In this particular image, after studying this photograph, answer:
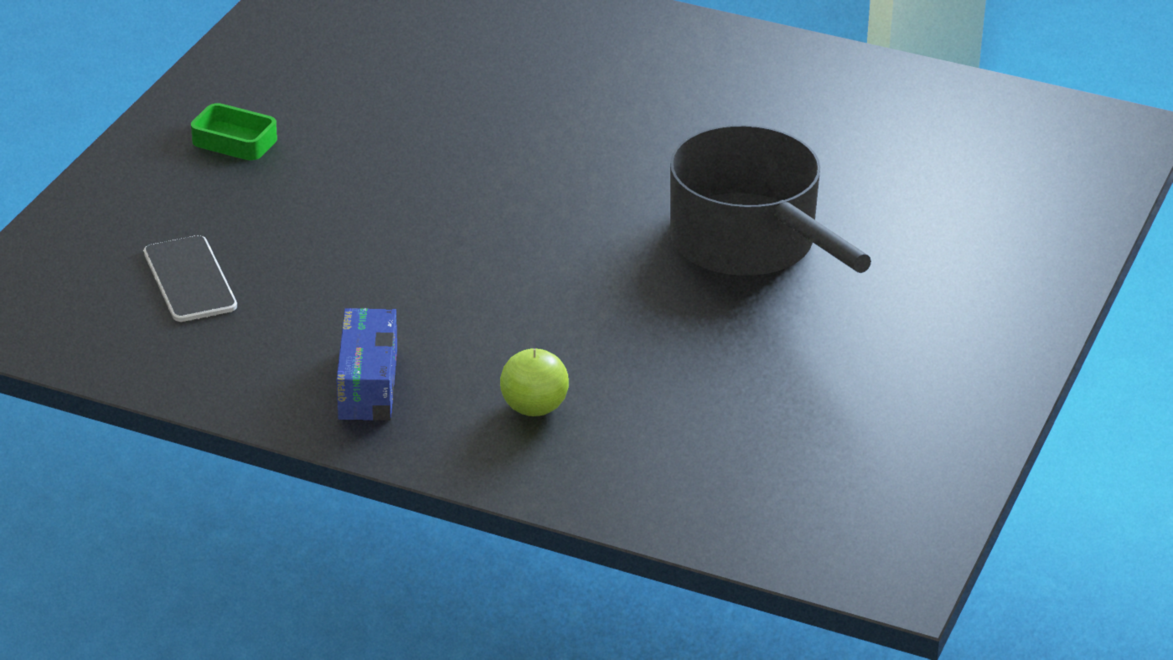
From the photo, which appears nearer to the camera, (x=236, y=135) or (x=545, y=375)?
(x=545, y=375)

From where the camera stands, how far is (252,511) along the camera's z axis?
415.8 cm

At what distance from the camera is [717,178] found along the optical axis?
3.555 metres

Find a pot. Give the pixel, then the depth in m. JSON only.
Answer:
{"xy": [749, 202], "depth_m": 3.556}

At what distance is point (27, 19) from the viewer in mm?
5210

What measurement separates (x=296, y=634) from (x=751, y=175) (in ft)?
2.962

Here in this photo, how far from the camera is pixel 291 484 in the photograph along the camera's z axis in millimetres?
4205

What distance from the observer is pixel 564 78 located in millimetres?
3781

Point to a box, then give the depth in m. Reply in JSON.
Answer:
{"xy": [367, 364], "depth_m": 3.209}

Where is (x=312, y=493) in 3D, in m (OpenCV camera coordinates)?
(-0.377, 0.225, 4.190)

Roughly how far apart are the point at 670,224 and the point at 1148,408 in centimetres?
114.8

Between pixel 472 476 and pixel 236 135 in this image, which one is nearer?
pixel 472 476

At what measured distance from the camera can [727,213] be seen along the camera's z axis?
11.137ft

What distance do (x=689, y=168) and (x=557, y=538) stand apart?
0.610 meters

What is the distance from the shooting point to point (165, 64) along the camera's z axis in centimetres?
509.6

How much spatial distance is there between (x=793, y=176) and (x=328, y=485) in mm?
706

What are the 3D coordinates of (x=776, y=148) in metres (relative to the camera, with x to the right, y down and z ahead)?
(0.219, -0.210, 3.525)

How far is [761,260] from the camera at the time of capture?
3.433 meters

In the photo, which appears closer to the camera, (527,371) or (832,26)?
(527,371)
